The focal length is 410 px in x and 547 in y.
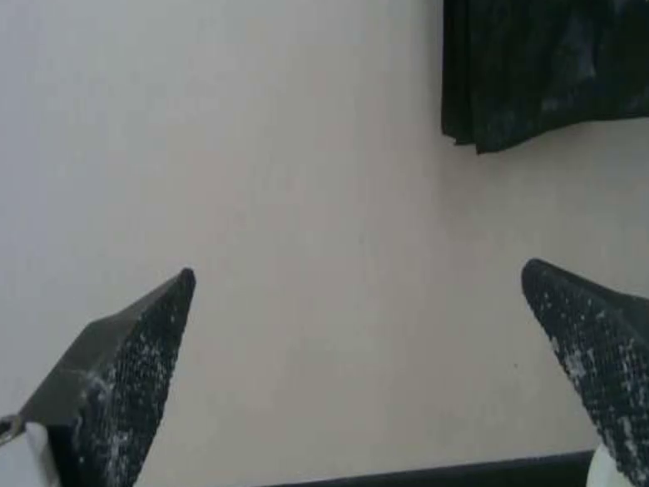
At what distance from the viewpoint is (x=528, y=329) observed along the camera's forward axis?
529 mm

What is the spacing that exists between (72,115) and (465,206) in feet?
1.577

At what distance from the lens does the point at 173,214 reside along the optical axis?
1.683 feet

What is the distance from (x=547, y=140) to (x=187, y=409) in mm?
550

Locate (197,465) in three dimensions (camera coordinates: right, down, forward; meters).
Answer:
(-0.195, 0.257, 0.624)

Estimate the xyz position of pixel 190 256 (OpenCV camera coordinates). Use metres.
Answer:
(-0.174, 0.013, 0.528)

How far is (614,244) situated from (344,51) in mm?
374

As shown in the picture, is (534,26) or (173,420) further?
(173,420)

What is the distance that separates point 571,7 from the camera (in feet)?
1.246

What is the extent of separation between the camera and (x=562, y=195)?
48.1cm

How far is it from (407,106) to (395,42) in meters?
0.055

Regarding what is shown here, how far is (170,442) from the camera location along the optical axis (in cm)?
61.2

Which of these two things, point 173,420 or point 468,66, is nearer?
point 468,66

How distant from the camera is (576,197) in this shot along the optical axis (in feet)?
1.579

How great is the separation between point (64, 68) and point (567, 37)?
1.788ft

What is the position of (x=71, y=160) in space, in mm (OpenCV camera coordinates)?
(-313, -77, 498)

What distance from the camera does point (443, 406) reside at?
1.854 feet

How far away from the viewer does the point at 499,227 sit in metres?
0.496

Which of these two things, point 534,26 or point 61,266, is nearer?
point 534,26

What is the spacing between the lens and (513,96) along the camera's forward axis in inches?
16.46

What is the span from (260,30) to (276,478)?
0.478 m
